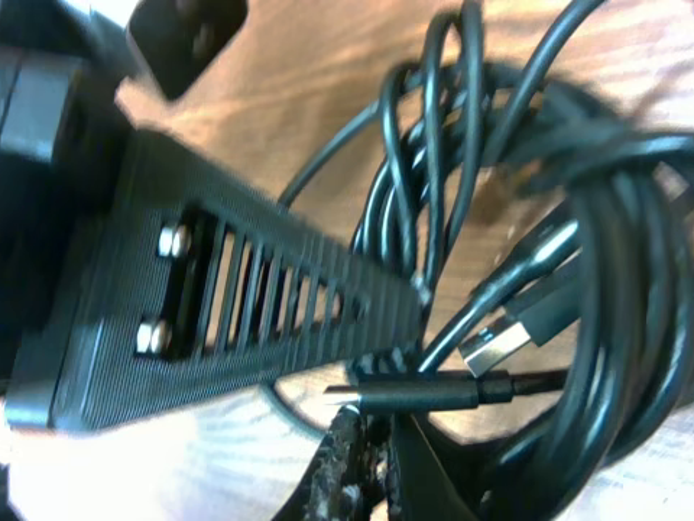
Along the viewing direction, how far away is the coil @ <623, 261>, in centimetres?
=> The camera is 8.9 cm from the coil @ <623, 261>.
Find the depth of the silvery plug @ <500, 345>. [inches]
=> I'd estimate 4.4 in.
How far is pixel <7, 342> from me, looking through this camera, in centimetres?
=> 9.4 cm or so.
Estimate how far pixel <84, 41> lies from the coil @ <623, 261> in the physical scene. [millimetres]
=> approx 142 mm
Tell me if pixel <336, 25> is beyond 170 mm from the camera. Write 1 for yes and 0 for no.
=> 1
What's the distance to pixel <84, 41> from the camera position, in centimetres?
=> Depth: 12.8 cm.
